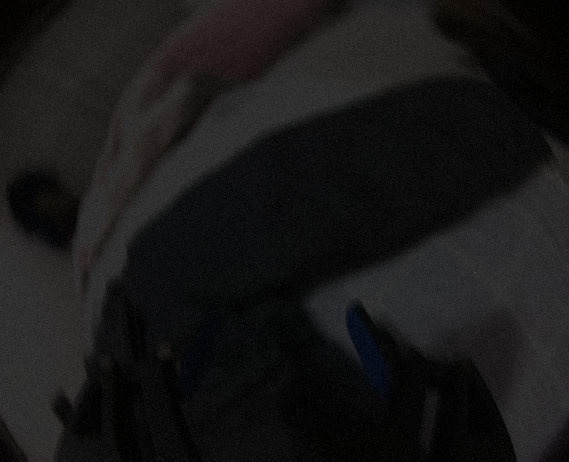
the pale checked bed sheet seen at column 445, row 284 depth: 0.124 meters
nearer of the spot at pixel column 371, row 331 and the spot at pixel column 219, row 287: the spot at pixel column 371, row 331
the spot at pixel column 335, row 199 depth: 0.172 meters
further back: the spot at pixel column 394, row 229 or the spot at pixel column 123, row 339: the spot at pixel column 123, row 339
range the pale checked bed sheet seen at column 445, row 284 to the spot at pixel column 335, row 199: 0.109 meters
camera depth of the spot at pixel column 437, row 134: 0.146 meters
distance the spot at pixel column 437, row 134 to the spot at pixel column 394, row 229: 0.110 meters
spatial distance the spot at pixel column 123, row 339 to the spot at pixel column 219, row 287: 0.267 meters
